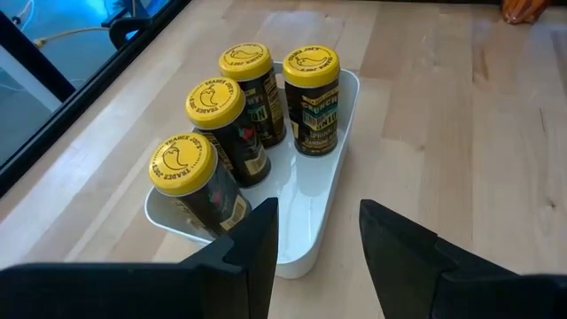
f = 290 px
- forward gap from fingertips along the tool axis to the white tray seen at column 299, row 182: 18.1 cm
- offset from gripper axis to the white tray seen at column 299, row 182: 0.4 cm right, then 6.7 cm down
